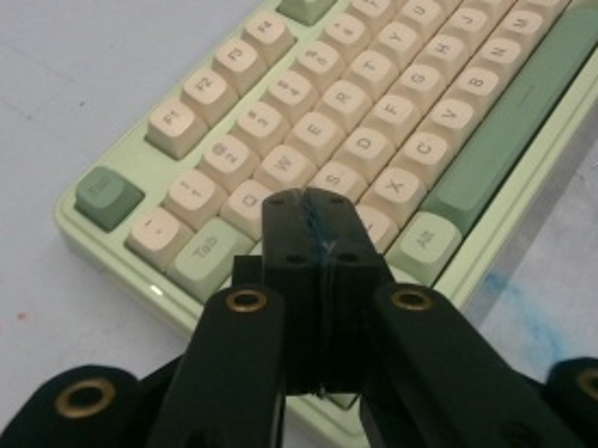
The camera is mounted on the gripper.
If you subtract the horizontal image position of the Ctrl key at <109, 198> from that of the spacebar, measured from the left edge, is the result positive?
yes
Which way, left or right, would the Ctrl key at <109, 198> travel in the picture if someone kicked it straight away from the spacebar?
left
